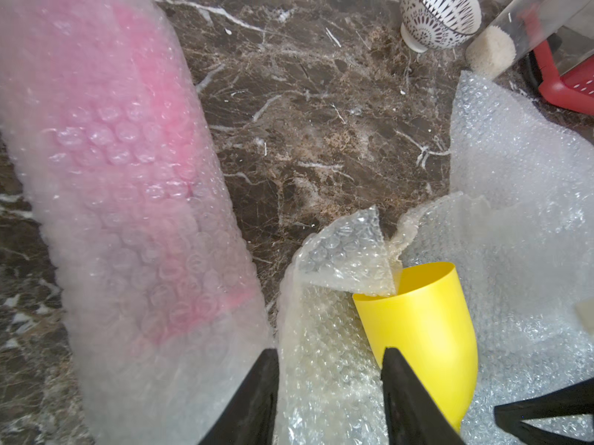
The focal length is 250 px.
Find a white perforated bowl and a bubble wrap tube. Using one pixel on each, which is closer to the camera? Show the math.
White perforated bowl: at (440, 23), depth ≈ 27.9 cm
Bubble wrap tube: at (91, 88), depth ≈ 11.2 cm
Comparison: 11.2 < 27.9
Closer to the camera: bubble wrap tube
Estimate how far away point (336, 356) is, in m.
0.214
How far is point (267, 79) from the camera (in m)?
0.249
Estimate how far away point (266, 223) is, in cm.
21.8
